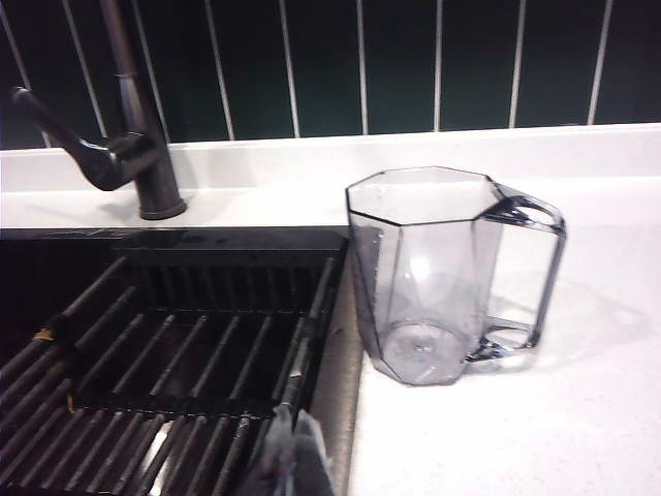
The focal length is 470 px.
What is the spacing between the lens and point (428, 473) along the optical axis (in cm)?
21.1

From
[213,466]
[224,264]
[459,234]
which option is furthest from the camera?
[224,264]

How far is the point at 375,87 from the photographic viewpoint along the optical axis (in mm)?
497

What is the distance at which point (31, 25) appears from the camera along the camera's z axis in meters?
0.510

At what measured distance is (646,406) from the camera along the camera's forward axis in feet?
0.765

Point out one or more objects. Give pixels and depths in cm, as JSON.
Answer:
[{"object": "mug", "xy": [429, 273], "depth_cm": 21.9}, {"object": "rack", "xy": [187, 342], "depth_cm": 41.3}, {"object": "sink", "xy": [62, 249], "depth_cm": 46.4}, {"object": "faucet", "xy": [129, 135], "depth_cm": 44.8}]

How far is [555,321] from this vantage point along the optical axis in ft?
0.977

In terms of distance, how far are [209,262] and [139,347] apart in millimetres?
94

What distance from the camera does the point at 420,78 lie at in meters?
0.486

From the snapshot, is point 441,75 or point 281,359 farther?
point 441,75

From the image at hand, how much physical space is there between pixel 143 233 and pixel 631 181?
0.495m

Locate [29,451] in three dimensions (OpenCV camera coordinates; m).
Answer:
(-0.199, 0.132, 0.304)

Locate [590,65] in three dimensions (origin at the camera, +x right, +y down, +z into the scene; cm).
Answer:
(24.8, -17.7, 46.1)

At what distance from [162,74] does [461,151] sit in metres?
0.336

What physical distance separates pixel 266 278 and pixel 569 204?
29.6cm

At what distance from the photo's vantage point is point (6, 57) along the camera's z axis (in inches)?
20.89

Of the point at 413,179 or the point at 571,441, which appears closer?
the point at 571,441

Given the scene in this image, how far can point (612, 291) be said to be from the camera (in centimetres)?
32.1
